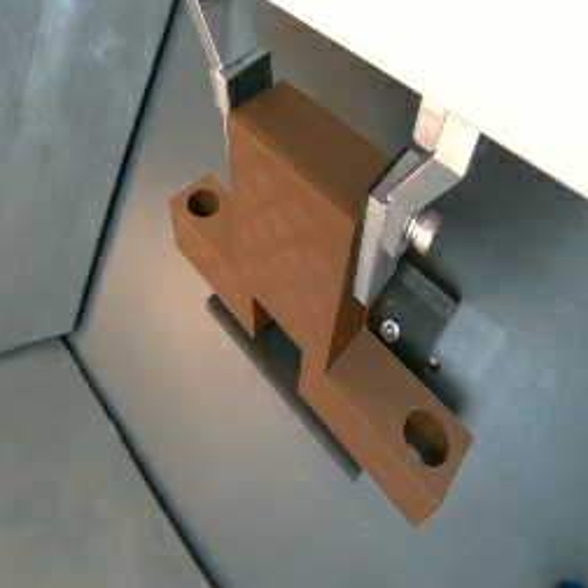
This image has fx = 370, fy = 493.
(1) Out of pixel (360, 213) and pixel (131, 29), which is closer in? Reply in plain English.
Solution: pixel (360, 213)
(2) Distance of pixel (29, 117) from the lens? Use inches. Reply in plain English.
Solution: Depth: 11 inches.
(3) Say the depth of pixel (465, 246). Use inches. Reply in plain English.
Solution: The camera is 8 inches from pixel (465, 246).
(4) Of pixel (134, 353) and the brown T-shaped wooden block at (313, 288), is the latter farther from the camera? Reply YES or NO.
Solution: NO
(5) Checking: how far is pixel (330, 526) from my camera right now? Use inches. Reply in plain English.
Solution: 9 inches from the camera.
(6) Measure pixel (131, 29) to the brown T-shaped wooden block at (313, 288), straight line. Use inches. Reply in plain English.
Solution: It's about 10 inches.
(7) Estimate the true distance between pixel (579, 145) and pixel (134, 353). Use inches. Reply in plain English.
Solution: Close to 13 inches.
(8) does the camera sit more than 5 inches from pixel (579, 145)
Reply YES or NO.
Solution: NO
